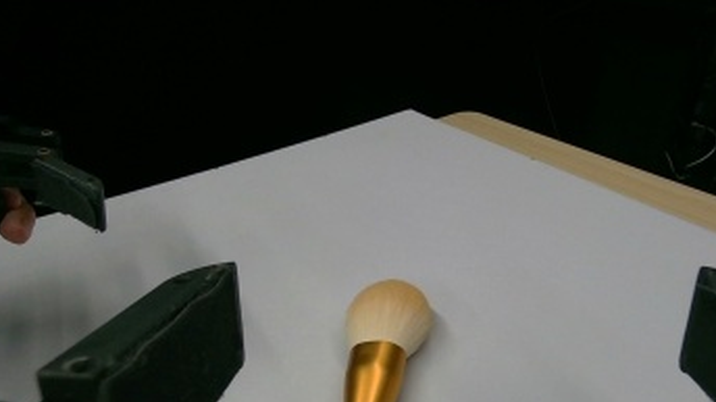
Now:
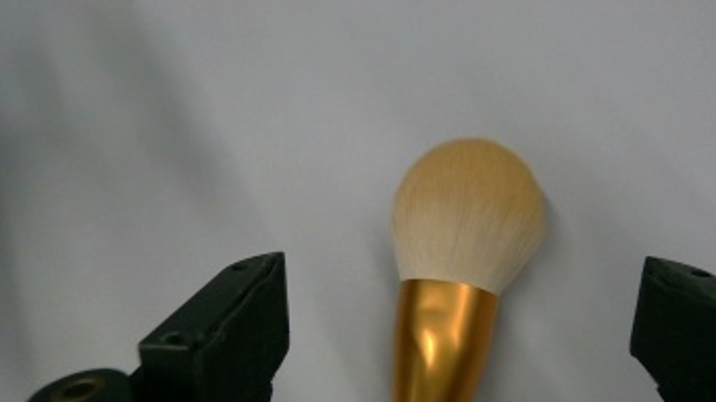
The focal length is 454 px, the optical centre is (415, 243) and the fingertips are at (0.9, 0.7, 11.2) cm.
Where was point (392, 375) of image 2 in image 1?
[344, 398]
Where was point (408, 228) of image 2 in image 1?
[353, 319]
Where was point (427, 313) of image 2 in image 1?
[363, 357]
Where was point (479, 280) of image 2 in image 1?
[392, 337]
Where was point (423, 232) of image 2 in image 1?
[361, 318]
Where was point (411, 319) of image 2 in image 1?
[354, 364]
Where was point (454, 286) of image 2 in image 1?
[378, 341]
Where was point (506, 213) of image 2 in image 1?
[404, 304]
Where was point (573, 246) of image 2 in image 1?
[457, 338]
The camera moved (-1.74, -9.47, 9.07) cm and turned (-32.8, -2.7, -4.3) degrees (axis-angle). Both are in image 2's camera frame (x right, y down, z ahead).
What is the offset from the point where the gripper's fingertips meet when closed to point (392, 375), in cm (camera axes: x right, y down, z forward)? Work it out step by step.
In image 1: (344, 398)
Lens distortion: small
With the camera's turn undone = (344, 398) rotated by (32.8, 2.7, 4.3) degrees = (366, 125)
Shift in y = 125 - 375 = -250 px
Pixels from centre = 125 - 243 = -118 px
Depth = (focal length * move down - pixels from centre * move ahead) / shift = (454 * (-9.47) - (-118) * 9.07) / (-250) = (-4299.38 - (-1070.26)) / (-250) = -3229.12 / (-250) = 12.9 cm
Right of the camera = (x - centre x) * depth / focal length = (392 - 415) * 12.9 / 454 = -0.7 cm
Down from the camera = (y - centre y) * depth / focal length = (375 - 243) * 12.9 / 454 = 3.8 cm
From the fingertips = (right, down, depth) - fingertips = (-0.7, 3.8, 12.9) - (0.9, 0.7, 11.2) = (-1.6, 3.1, 1.7) cm
Is that point where the fingertips would close? no
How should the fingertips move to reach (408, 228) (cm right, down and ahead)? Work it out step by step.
In image 1: (353, 319)
Lens distortion: small
With the camera's turn undone = (353, 319) rotated by (32.8, 2.7, 4.3) degrees = (376, 43)
Shift in y = 43 - 228 = -185 px
Pixels from centre = 43 - 243 = -200 px
Depth = (focal length * move down - pixels from centre * move ahead) / shift = (454 * (-9.47) - (-200) * 9.07) / (-185) = (-4299.38 - (-1814)) / (-185) = -2485.38 / (-185) = 13.4 cm
Right of the camera = (x - centre x) * depth / focal length = (408 - 415) * 13.4 / 454 = -0.2 cm
Down from the camera = (y - centre y) * depth / focal length = (228 - 243) * 13.4 / 454 = -0.4 cm
From the fingertips = (right, down, depth) - fingertips = (-0.2, -0.4, 13.4) - (0.9, 0.7, 11.2) = (-1.1, -1.1, 2.2) cm
Is that point where the fingertips would close? no
